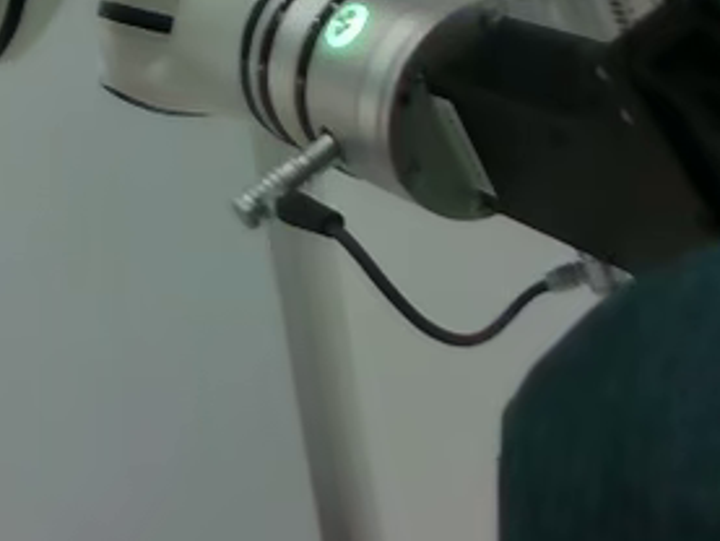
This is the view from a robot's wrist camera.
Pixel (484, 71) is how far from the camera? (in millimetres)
around 364 millimetres
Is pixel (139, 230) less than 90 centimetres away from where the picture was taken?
no
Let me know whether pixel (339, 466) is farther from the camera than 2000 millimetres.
no
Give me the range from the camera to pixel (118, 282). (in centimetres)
around 143.2 centimetres
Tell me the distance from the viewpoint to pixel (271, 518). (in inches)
around 58.0 inches
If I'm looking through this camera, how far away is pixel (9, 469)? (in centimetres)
around 144.7 centimetres
